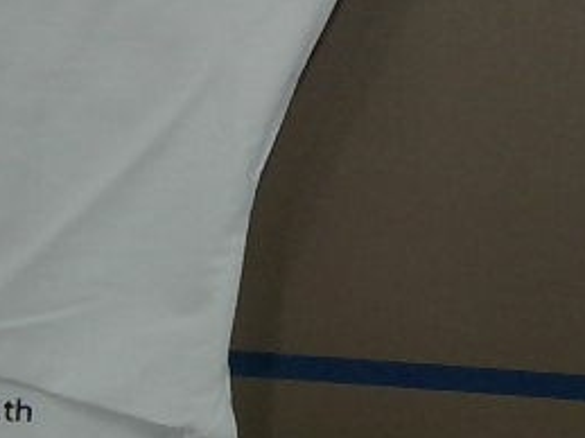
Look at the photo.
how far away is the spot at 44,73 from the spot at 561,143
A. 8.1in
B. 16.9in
A.
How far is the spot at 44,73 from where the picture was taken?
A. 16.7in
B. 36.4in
A.
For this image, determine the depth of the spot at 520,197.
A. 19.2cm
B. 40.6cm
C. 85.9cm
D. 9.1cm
B.
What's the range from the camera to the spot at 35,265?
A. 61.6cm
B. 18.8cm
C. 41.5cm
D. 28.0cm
C.
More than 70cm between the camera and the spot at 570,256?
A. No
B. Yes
A.
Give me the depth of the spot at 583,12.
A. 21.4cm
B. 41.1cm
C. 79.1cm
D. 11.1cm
B.
